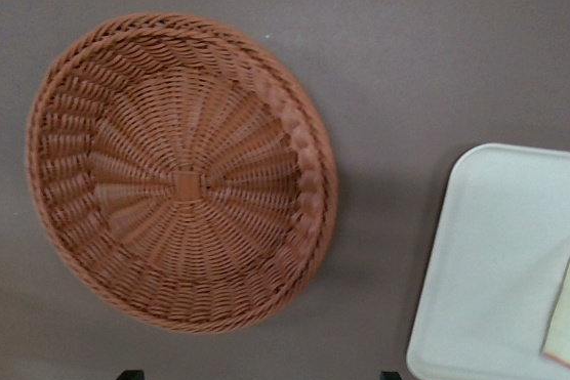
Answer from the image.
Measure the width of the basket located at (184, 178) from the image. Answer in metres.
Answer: The basket located at (184, 178): about 0.287 m.
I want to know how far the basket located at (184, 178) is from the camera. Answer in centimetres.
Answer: It's about 39.7 cm away.
